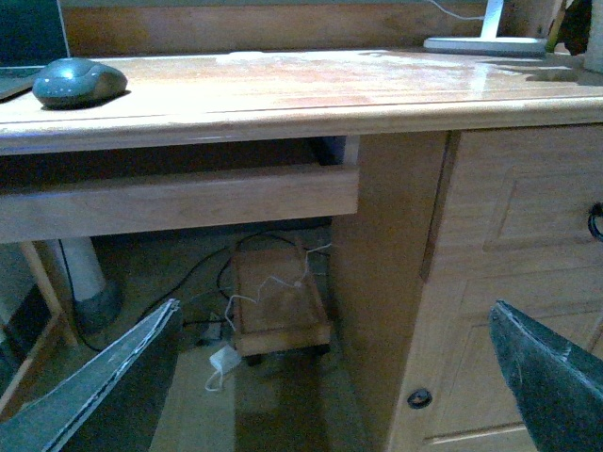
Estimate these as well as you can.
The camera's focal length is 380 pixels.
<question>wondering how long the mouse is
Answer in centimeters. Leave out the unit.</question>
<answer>7.9</answer>
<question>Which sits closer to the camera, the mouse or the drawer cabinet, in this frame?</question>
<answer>mouse</answer>
